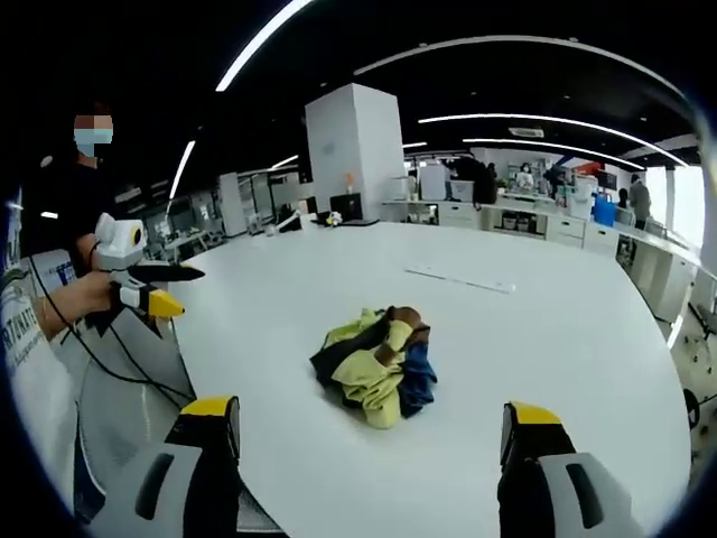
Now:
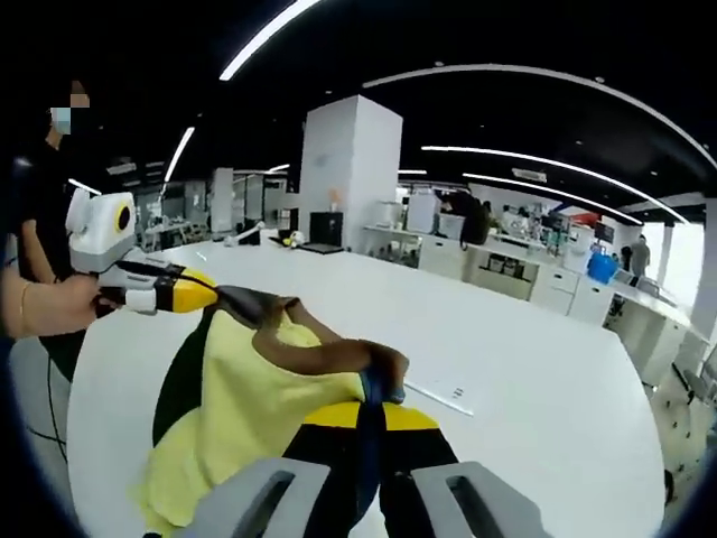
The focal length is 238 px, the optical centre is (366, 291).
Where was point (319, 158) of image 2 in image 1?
[327, 146]
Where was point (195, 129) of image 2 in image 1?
[196, 142]
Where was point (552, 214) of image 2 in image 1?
[556, 168]
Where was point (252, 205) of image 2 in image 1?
[262, 204]
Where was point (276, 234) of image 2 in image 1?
[315, 217]
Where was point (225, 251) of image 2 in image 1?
[270, 240]
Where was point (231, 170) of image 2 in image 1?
[234, 175]
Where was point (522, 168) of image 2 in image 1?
[518, 127]
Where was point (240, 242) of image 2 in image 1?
[280, 231]
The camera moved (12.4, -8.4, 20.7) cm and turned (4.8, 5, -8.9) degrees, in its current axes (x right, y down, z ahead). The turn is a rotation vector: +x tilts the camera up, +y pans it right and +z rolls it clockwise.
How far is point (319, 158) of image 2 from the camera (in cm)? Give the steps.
Match in image 1: (327, 146)
Lens distortion: too large to triangulate
Depth by eye ~ 289.2 cm
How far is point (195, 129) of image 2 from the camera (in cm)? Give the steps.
Match in image 1: (196, 142)
Lens distortion: too large to triangulate
Depth by eye ~ 276.9 cm
